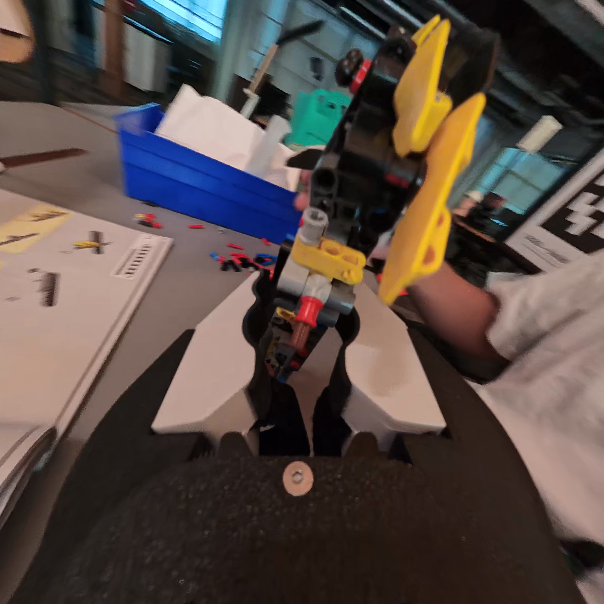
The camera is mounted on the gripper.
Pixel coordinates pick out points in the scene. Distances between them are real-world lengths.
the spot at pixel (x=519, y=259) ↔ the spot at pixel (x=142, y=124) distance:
85.5 cm
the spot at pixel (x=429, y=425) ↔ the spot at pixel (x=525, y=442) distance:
29.6 cm
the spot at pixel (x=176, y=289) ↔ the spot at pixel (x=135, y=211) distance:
17.4 cm
